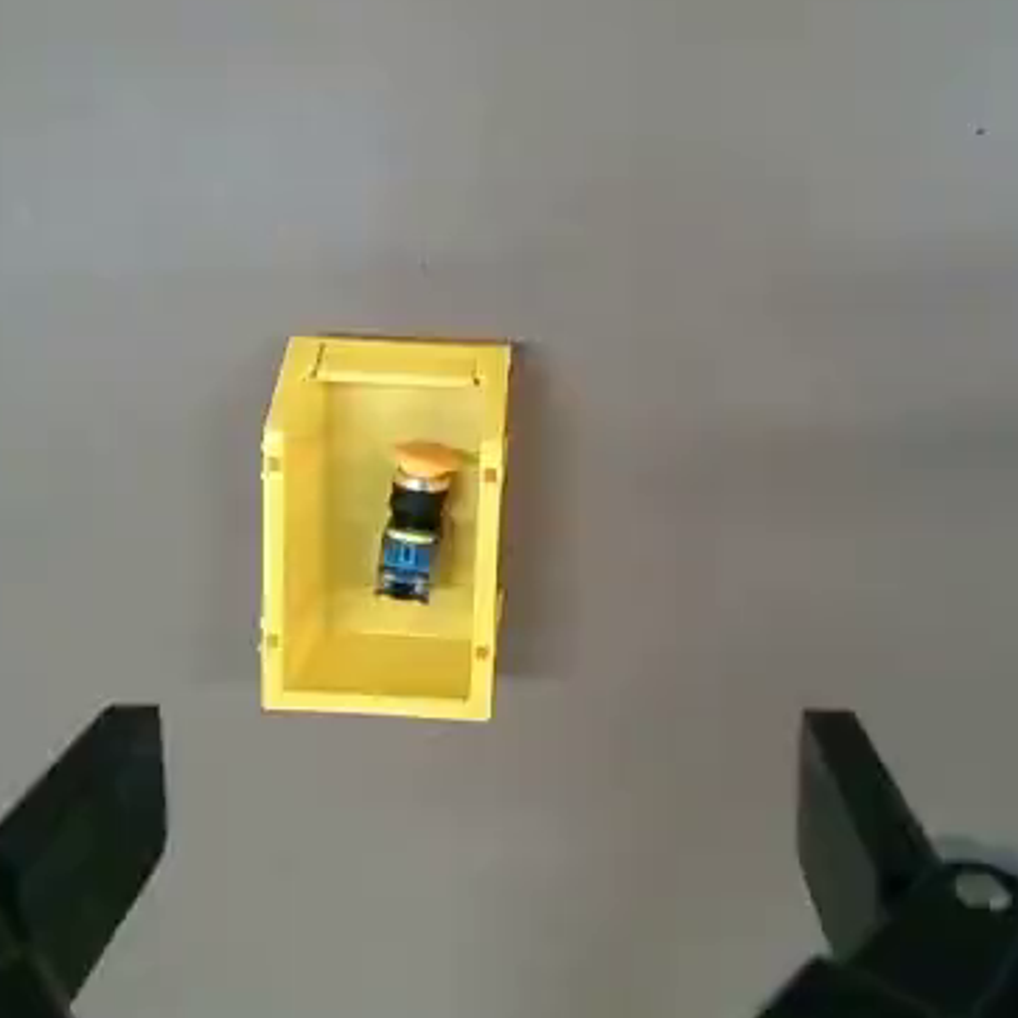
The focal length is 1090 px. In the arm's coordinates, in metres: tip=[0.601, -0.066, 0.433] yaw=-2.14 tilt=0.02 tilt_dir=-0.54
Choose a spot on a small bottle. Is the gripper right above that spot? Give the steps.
Small bottle: at (413, 517)
Where the gripper would land: (545, 382)
Gap right in the image ≈ -0.067 m
Gap up in the image ≈ -0.066 m
Image right, in the arm's axes = (cos(yaw), sin(yaw)) = (cos(-2.14), sin(-2.14)) = (-0.539, -0.842)
Image up, in the arm's axes = (-sin(yaw), cos(yaw)) = (0.842, -0.539)
Move = gap right × image right + gap up × image up = -0.067 × (-0.539, -0.842) + (-0.066) × (0.842, -0.539) = (-0.019, 0.092) m
Goal = tip + move = (0.601, -0.066) + (-0.019, 0.092) = (0.582, 0.026) m
Length of the move = √((-0.019)² + 0.092²) = 0.094 m
Lined up (within 0.02 m)? 0.094 ≥ 0.02, so no
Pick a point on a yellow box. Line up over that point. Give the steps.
Yellow box: at (293, 528)
Where the gripper would land: (545, 382)
Gap right in the image ≈ -0.126 m
Gap up in the image ≈ -0.067 m
Image right, in the arm's axes = (cos(yaw), sin(yaw)) = (cos(-2.14), sin(-2.14)) = (-0.539, -0.842)
Image up, in the arm's axes = (-sin(yaw), cos(yaw)) = (0.842, -0.539)
Move = gap right × image right + gap up × image up = -0.126 × (-0.539, -0.842) + (-0.067) × (0.842, -0.539) = (0.012, 0.142) m
Goal = tip + move = (0.601, -0.066) + (0.012, 0.142) = (0.613, 0.076) m
Length of the move = √(0.012² + 0.142²) = 0.143 m
Lined up before the move (within 0.02 m)? 0.143 ≥ 0.02, so no
